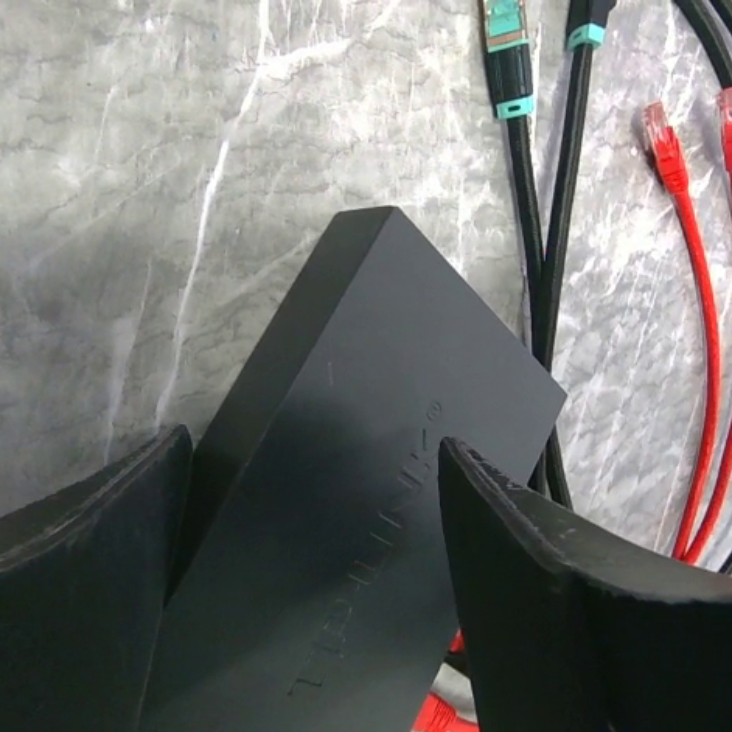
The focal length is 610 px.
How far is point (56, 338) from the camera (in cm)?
13.3
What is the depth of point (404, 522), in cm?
16.8
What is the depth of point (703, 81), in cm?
28.2
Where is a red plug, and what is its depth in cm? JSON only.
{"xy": [667, 148], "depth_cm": 25.6}
